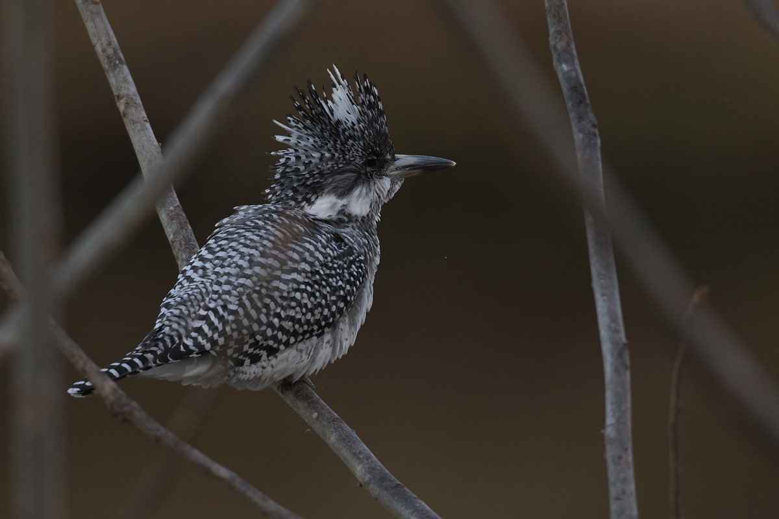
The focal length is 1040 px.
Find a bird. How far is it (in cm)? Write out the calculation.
Pixel: (285, 255)
Endpoints: (192, 383), (385, 118)
Apparent size = √((385 − 192)² + (383 − 118)²) = 328 px
Physical size ≈ 26.0 cm
Depth = focal length × physical size / apparent size = 1040 × 26.0 / 328 = 82.4 cm
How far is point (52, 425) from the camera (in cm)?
37.7
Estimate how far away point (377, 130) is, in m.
0.924
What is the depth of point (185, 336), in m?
0.739
